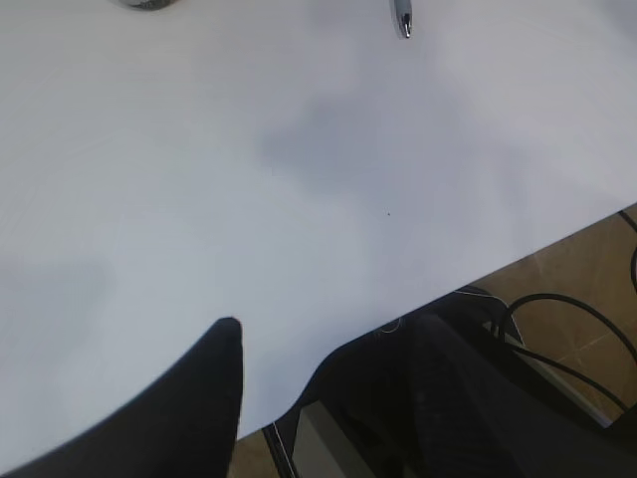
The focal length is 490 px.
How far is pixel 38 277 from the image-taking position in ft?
1.01

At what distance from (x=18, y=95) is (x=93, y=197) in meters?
0.08

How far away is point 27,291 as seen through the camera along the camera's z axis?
305 millimetres

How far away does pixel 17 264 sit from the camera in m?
0.31

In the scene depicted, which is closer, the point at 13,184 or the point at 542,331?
the point at 13,184

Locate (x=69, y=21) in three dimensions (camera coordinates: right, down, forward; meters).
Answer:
(-0.167, -0.134, 0.330)

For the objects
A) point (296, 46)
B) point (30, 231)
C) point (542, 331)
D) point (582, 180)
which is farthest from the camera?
point (542, 331)

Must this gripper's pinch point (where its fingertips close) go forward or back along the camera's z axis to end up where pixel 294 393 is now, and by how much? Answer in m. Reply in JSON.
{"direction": "forward", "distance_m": 0.204}

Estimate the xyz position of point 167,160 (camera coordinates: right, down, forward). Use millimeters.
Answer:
(-102, -42, 329)

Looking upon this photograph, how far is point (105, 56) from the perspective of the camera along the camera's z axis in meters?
0.33

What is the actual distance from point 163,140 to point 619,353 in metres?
1.29

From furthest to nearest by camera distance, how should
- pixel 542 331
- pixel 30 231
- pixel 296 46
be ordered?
pixel 542 331, pixel 296 46, pixel 30 231

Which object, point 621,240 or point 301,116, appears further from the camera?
point 621,240

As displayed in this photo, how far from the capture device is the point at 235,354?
11.0 cm

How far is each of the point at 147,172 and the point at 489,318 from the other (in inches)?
32.11

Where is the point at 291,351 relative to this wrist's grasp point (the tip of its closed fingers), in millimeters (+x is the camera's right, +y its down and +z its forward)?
(-21, 54, 207)

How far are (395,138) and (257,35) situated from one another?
0.12 metres

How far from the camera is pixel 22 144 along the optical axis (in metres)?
0.32

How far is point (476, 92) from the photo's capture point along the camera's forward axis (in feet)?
1.23

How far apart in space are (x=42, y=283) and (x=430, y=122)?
0.28m

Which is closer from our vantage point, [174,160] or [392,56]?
[174,160]

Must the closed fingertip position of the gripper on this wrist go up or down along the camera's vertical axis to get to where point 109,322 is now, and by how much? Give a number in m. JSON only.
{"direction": "down", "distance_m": 0.031}

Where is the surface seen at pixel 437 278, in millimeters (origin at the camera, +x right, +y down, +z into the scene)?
(84, 40, 350)

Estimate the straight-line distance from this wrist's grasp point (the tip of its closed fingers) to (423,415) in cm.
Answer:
2.6

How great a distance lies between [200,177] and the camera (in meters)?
0.33

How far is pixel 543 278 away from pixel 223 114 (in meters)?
1.08

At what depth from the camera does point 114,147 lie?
32.4cm
